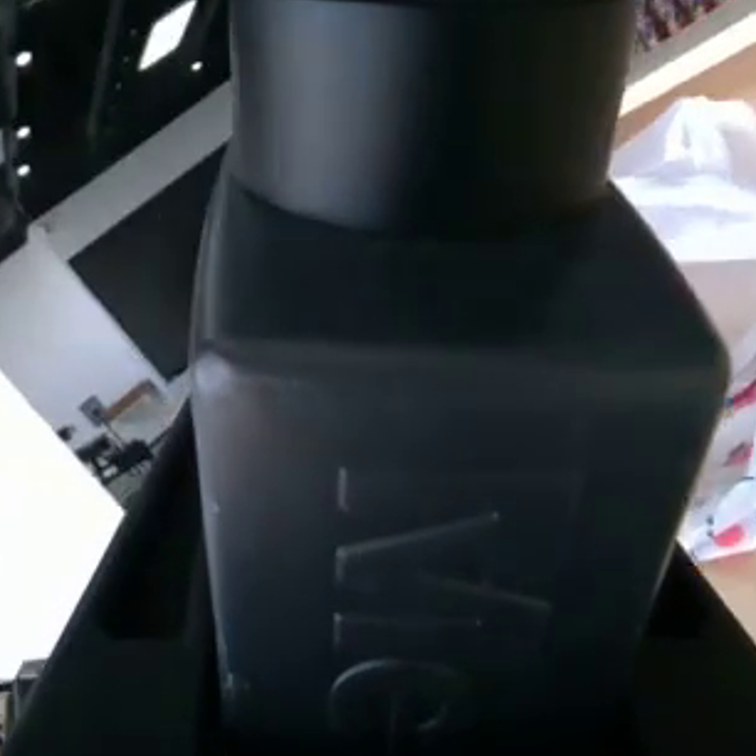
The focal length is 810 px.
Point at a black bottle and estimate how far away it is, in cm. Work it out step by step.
Position in the image: (458, 354)
Edges: (193, 380), (725, 380)
Span in the image = 725 - 193 = 532 px
Physical span ≈ 3.6 cm
Distance = focal length × physical span / span in the image = 810 × 3.6 / 532 = 5.5 cm
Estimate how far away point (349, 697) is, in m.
0.071
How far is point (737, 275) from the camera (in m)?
0.559
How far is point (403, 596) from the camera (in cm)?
6.4
